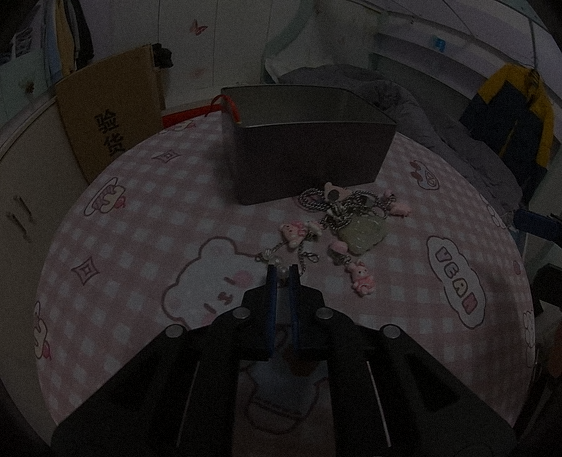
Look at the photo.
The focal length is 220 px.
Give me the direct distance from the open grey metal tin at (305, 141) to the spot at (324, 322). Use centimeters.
Best guess: 11.5 cm.
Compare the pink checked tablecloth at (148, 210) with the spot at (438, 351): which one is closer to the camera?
That's the spot at (438, 351).
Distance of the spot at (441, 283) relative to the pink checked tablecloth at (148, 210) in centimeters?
25.0 cm
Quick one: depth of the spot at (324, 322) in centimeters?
It's 7.2 cm away.
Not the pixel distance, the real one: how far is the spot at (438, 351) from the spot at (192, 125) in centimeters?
About 34.9 cm apart.
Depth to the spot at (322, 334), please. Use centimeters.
About 6.9 cm.
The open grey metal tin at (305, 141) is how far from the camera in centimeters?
14.3 cm, roughly.
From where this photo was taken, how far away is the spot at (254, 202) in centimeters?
I'd say 17.1 cm.
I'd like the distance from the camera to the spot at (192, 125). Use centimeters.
Close to 25.3 cm.
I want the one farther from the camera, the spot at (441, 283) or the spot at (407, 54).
The spot at (407, 54) is more distant.
